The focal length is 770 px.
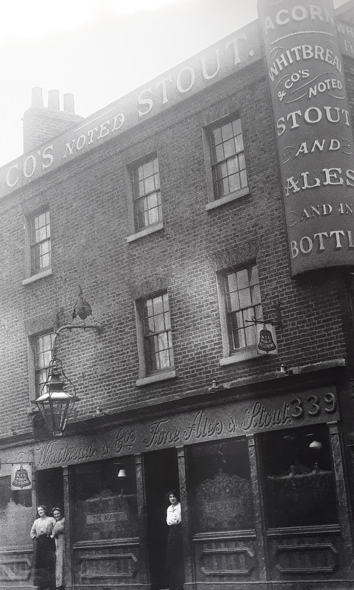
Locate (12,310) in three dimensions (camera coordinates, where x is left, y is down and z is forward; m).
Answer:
(4.23, 0.40, 19.78)

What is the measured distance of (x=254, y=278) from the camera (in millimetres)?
14672

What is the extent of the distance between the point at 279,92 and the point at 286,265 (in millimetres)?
3177

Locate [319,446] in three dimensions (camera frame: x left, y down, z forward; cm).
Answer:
(-239, 254, 1291)

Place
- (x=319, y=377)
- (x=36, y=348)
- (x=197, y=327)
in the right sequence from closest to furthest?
1. (x=319, y=377)
2. (x=197, y=327)
3. (x=36, y=348)

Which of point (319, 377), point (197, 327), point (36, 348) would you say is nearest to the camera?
point (319, 377)

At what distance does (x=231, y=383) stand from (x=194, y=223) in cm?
347

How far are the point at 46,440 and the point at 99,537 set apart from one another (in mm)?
2725

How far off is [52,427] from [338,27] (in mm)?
9457

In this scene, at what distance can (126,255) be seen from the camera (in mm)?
17109

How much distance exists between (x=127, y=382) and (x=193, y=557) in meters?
3.93

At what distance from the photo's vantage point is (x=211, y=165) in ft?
51.6

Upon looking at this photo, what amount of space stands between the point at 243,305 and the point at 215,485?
11.3 ft

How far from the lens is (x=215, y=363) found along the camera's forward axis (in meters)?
14.9

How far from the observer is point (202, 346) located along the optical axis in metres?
15.2

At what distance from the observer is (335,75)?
13.9 metres

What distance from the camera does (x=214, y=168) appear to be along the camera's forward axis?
15.7 meters

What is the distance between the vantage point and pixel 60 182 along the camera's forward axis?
19.1m

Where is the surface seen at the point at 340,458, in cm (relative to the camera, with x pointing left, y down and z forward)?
(-267, 266, 1255)

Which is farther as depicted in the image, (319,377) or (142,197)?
(142,197)

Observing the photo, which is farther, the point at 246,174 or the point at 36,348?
the point at 36,348

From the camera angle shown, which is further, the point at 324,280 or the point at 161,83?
the point at 161,83

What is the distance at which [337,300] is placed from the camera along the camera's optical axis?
13094 mm
